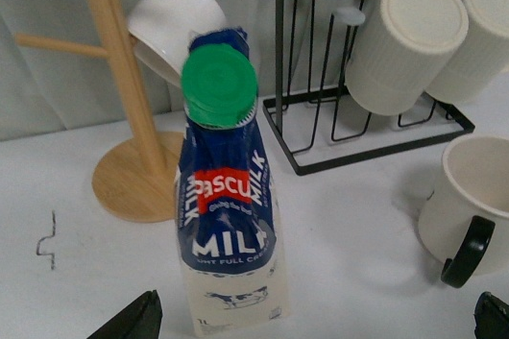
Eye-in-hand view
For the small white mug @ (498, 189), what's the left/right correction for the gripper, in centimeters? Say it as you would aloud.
right: nineteen centimetres
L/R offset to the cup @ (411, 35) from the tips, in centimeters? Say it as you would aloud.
right: ten centimetres
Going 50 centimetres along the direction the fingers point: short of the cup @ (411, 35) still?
no
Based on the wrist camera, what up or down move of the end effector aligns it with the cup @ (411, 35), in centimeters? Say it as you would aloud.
up: four centimetres
